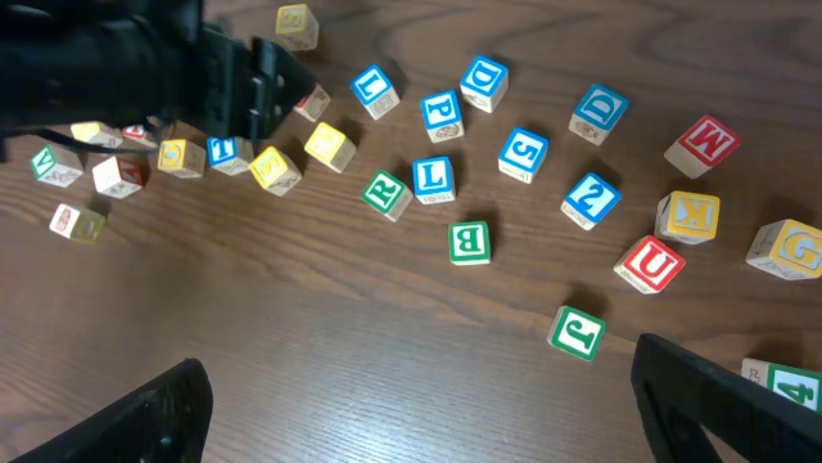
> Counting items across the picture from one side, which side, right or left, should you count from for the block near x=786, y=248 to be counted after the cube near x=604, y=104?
Left
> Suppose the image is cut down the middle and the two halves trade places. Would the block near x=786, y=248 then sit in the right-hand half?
No
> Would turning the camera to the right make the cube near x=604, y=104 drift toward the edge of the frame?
No
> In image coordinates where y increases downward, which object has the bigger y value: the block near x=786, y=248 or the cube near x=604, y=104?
The block
